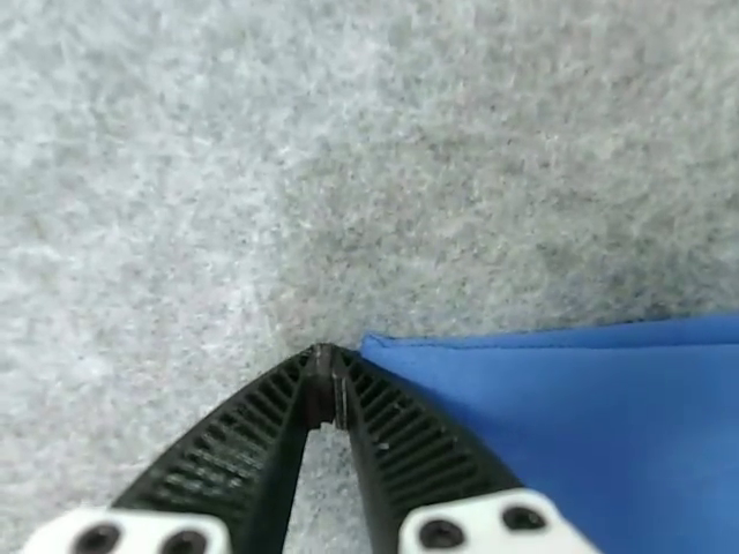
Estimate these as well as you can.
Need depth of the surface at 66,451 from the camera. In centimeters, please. roughly 12.1 cm
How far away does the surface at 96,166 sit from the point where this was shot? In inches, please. roughly 4.0 in
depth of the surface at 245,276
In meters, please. roughly 0.109 m
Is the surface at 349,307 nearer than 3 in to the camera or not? no
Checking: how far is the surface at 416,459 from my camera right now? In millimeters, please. roughly 87 mm
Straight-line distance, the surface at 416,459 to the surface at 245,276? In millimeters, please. roughly 50 mm
